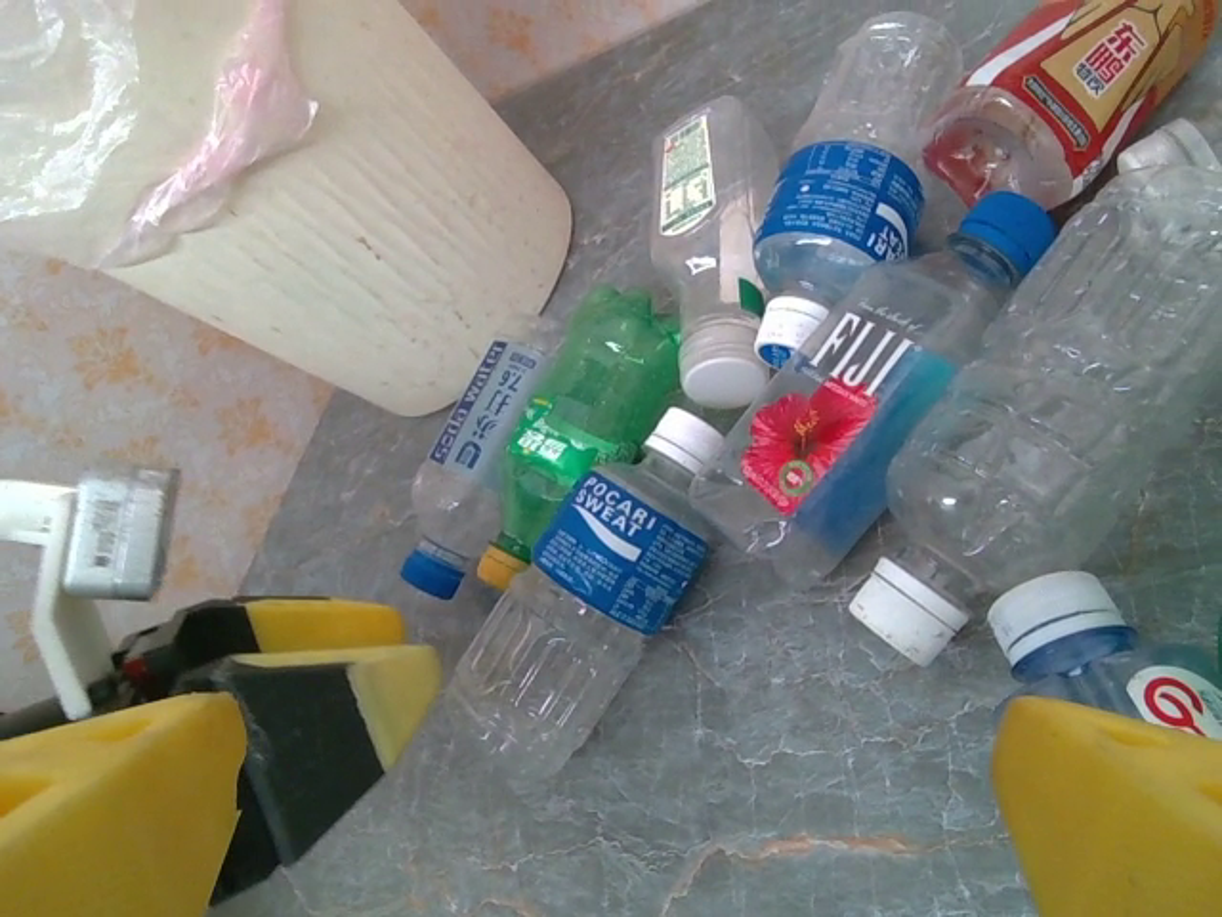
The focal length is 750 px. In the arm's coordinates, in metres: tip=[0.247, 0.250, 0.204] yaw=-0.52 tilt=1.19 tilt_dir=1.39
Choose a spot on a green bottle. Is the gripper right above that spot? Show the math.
Green bottle: at (608, 386)
Going straight down, the gripper lands at: (1034, 864)
Gap right in the picture ~ -0.114 m
Gap up in the picture ~ 0.202 m
Picture right, in the arm's axes = (cos(yaw), sin(yaw)) = (cos(-0.52), sin(-0.52)) = (0.868, -0.497)
Picture up, in the arm's axes = (-sin(yaw), cos(yaw)) = (0.497, 0.868)
Move = gap right * picture right + gap up * picture up = -0.114 * (0.868, -0.497) + 0.202 * (0.497, 0.868) = (0.001, 0.232) m
New position = tip + move = (0.247, 0.250) + (0.001, 0.232) = (0.248, 0.482) m
Distance to move = sqrt(0.001**2 + 0.232**2) = 0.232 m
Lined up (within 0.02 m)? 0.232 >= 0.02, so no
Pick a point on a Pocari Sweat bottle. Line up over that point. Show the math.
Pocari Sweat bottle: at (621, 553)
Going straight down, the gripper lands at: (1034, 864)
Gap right in the picture ~ -0.104 m
Gap up in the picture ~ 0.110 m
Picture right, in the arm's axes = (cos(yaw), sin(yaw)) = (cos(-0.52), sin(-0.52)) = (0.868, -0.497)
Picture up, in the arm's axes = (-sin(yaw), cos(yaw)) = (0.497, 0.868)
Move = gap right * picture right + gap up * picture up = -0.104 * (0.868, -0.497) + 0.110 * (0.497, 0.868) = (-0.036, 0.147) m
New position = tip + move = (0.247, 0.250) + (-0.036, 0.147) = (0.211, 0.397) m
Distance to move = sqrt((-0.036)**2 + 0.147**2) = 0.151 m
Lined up before the move (within 0.02 m)? 0.151 >= 0.02, so no
